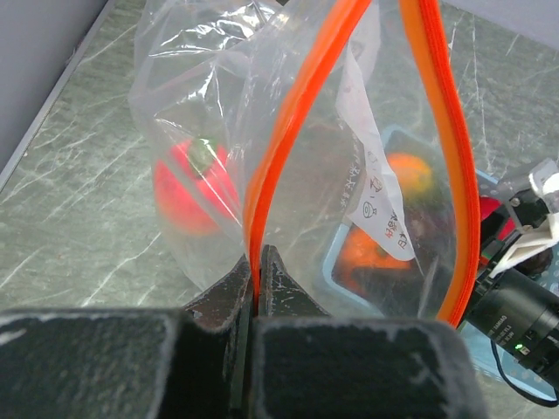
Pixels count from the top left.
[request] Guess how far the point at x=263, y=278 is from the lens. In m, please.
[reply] 0.117
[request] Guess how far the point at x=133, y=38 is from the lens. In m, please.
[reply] 0.461
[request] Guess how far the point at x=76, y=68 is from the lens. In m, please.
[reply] 0.434
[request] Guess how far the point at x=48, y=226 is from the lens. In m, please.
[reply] 0.378
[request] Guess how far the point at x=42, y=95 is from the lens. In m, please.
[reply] 0.434
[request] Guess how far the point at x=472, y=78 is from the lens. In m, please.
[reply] 0.558
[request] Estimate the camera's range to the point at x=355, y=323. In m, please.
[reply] 0.034
